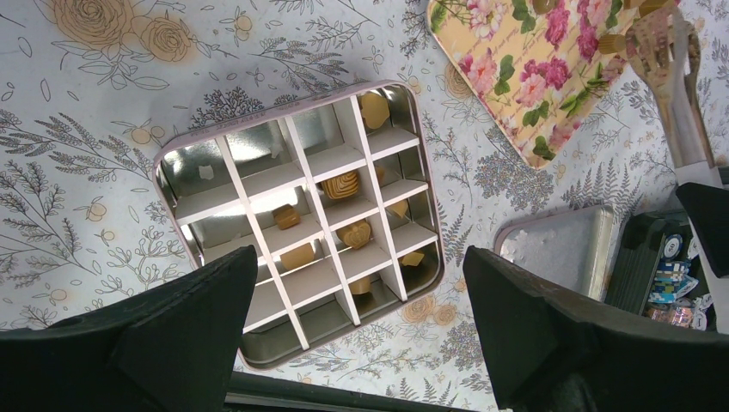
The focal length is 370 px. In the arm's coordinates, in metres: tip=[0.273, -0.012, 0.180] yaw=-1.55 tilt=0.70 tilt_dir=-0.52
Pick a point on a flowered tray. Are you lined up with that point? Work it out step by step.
Flowered tray: pixel (537, 73)
Going straight down, the gripper lands at: (293, 191)
Offset right in the picture: about 0.257 m
Offset up in the picture: about 0.088 m
Picture right, in the arm's axes = (cos(yaw), sin(yaw)) = (cos(-1.55), sin(-1.55)) = (0.021, -1.000)
Picture up, in the arm's axes = (-sin(yaw), cos(yaw)) = (1.000, 0.021)
Move = offset right * picture right + offset up * picture up = 0.257 * (0.021, -1.000) + 0.088 * (1.000, 0.021) = (0.093, -0.255) m
New position = tip + move = (0.273, -0.012) + (0.093, -0.255) = (0.366, -0.267) m
Distance to move = sqrt(0.093^2 + (-0.255)^2) = 0.271 m
Lined up (within 0.02 m)? 0.271 >= 0.02, so no
